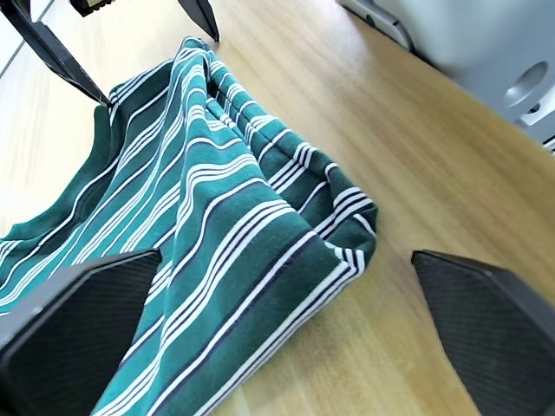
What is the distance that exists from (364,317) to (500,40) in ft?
0.387

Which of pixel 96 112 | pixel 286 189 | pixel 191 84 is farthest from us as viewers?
pixel 96 112

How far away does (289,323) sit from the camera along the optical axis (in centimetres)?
9.2

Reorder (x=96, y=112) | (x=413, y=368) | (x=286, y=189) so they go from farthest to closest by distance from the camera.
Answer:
(x=96, y=112)
(x=286, y=189)
(x=413, y=368)

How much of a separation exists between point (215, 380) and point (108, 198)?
0.535 ft

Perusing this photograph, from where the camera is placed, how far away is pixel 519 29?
0.098 m

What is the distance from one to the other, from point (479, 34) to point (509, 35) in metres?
0.014

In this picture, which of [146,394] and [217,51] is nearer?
[146,394]

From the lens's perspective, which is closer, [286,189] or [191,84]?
[286,189]

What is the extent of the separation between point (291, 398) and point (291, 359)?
0.012 meters

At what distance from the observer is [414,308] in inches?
3.33

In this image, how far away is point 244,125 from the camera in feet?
0.467

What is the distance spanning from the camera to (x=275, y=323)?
93 millimetres

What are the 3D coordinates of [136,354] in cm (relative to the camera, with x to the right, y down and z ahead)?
(-7.2, 6.4, 13.1)

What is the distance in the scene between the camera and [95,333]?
62 millimetres

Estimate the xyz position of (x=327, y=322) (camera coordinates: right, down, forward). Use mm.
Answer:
(17, 35, 95)

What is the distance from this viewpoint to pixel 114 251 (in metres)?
0.154

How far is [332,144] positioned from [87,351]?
11.1cm

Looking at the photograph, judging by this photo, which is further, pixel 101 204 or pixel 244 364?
pixel 101 204

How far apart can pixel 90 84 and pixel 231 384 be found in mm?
232

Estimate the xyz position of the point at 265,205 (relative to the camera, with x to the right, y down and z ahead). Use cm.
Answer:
(-0.6, -0.7, 9.7)

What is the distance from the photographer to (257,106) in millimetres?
143

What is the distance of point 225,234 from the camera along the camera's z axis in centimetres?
10.2
